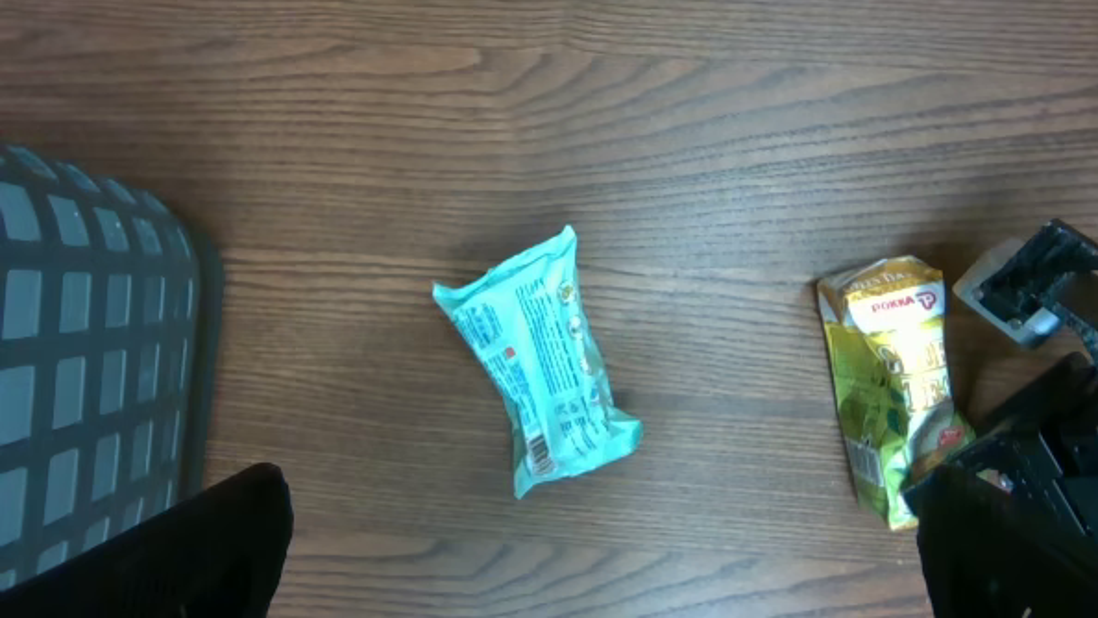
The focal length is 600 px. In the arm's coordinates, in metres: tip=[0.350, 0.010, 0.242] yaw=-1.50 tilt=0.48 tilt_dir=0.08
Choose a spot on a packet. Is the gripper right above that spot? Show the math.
Packet: at (514, 313)
Spot straight below the gripper: (595, 360)
Error right in the image: about -0.042 m
Error up in the image: about 0.024 m
Image right, in the arm's axes = (cos(yaw), sin(yaw)) = (cos(-1.50), sin(-1.50)) = (0.071, -0.997)
Image up, in the arm's axes = (-sin(yaw), cos(yaw)) = (0.997, 0.071)
Move = error right * image right + error up * image up = -0.042 * (0.071, -0.997) + 0.024 * (0.997, 0.071) = (0.021, 0.044) m
Target = tip + move = (0.350, 0.010) + (0.021, 0.044) = (0.371, 0.054) m
Distance to move = sqrt(0.021^2 + 0.044^2) = 0.049 m
Lined up (within 0.02 m)? 0.049 >= 0.02, so no
